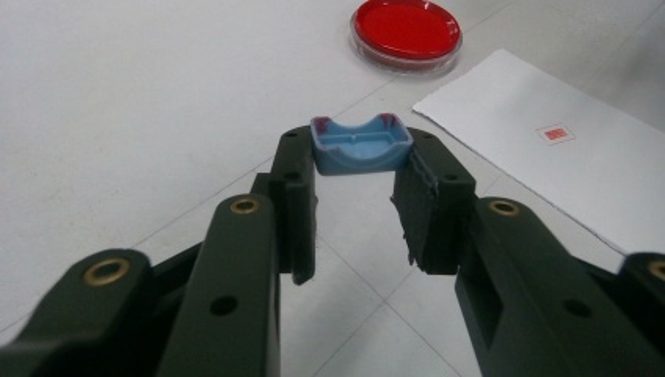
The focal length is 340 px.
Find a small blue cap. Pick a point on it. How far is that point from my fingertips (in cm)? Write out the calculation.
Where the fingertips would meet: pixel (347, 173), depth ≈ 10.8 cm
Small blue cap: pixel (361, 145), depth ≈ 8.3 cm
Ahead = object depth - fingertip depth = 8.3 - 10.8 = -2.5 cm
Right of the fingertips ≈ 0.2 cm
Down from the fingertips ≈ -0.6 cm
Distance = sqrt(ahead^2 + right^2 + down^2) = sqrt((-2.5)^2 + 0.2^2 + (-0.6)^2) = 2.6 cm
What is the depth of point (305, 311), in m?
0.14
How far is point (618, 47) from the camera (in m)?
0.27
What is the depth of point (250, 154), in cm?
18.5
